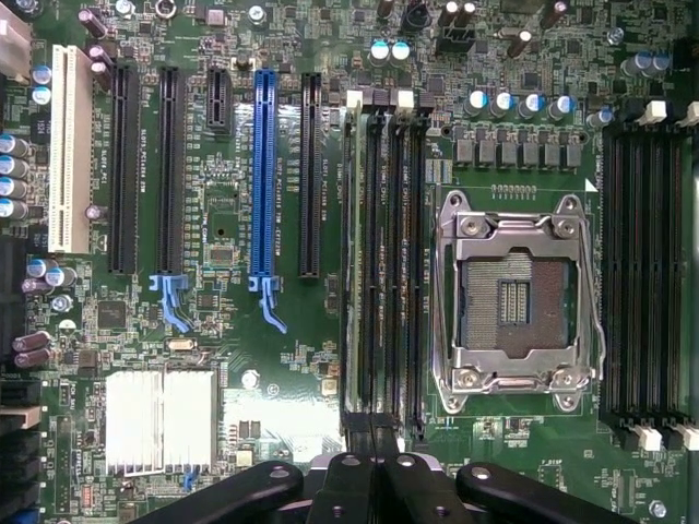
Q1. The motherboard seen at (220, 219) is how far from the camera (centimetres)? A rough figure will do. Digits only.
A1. 19

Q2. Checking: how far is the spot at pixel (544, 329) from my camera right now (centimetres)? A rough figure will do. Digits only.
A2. 20

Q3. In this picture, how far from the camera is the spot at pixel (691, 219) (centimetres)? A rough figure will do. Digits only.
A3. 21

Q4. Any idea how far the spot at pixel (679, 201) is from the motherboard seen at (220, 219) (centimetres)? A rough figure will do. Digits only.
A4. 22

